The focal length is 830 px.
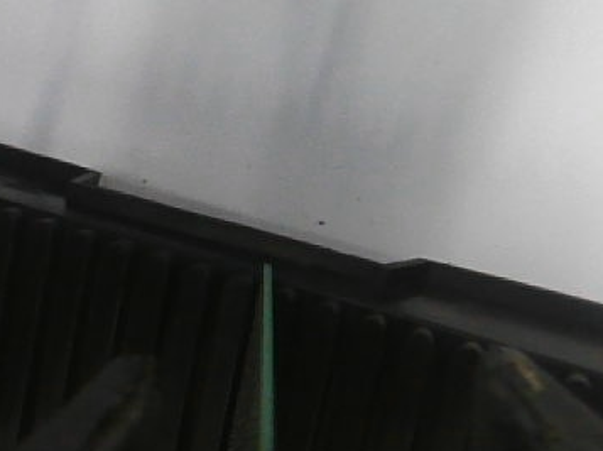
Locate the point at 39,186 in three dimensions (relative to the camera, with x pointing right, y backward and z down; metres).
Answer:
(-0.065, -0.206, -0.010)

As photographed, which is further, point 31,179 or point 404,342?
point 31,179

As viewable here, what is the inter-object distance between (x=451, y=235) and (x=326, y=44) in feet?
0.18

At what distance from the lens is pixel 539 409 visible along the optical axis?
98mm

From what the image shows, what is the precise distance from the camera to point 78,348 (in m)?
0.18

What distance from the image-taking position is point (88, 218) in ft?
0.59

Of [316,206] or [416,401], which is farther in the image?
[316,206]

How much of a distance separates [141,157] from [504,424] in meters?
0.14

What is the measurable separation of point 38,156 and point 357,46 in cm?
9.0

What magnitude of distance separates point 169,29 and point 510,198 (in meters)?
0.10

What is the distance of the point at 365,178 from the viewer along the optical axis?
195mm

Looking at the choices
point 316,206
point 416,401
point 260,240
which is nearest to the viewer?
point 416,401

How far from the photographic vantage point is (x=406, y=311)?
0.523ft

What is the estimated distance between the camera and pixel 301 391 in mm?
163

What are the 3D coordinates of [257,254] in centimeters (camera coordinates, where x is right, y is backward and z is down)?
(-0.9, -17.3, 0.6)

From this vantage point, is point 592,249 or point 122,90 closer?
point 592,249

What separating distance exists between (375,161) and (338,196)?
1.2cm

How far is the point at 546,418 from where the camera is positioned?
96mm

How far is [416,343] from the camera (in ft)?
0.51

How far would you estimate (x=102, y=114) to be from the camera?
0.711 ft

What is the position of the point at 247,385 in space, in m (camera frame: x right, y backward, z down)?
(-0.011, -0.165, 0.032)

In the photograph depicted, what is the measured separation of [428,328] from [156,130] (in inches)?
3.70

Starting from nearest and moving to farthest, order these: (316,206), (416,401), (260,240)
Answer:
1. (416,401)
2. (260,240)
3. (316,206)
